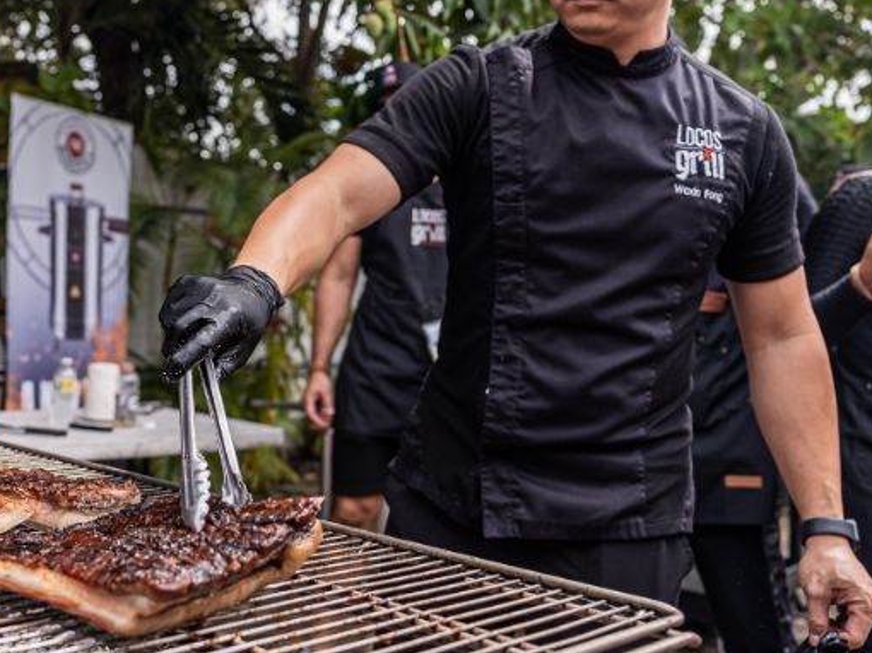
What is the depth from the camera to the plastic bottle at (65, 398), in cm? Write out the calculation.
Opposite edges: (68, 357), (63, 430)
Actual span across the view ≈ 35.0 cm
Span in the image = √((68 − 63)² + (430 − 357)²) = 73 px
Focal length ≈ 1160 px
Depth = focal length × actual span ÷ span in the image = 1160 × 35.0 ÷ 73 = 556.2 cm
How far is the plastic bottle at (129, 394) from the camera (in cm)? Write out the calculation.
Opposite edges: (128, 363), (128, 426)
Actual span across the view ≈ 30.1 cm
Span in the image = 426 − 363 = 63 px
Depth = focal length × actual span ÷ span in the image = 1160 × 30.1 ÷ 63 = 554.2 cm
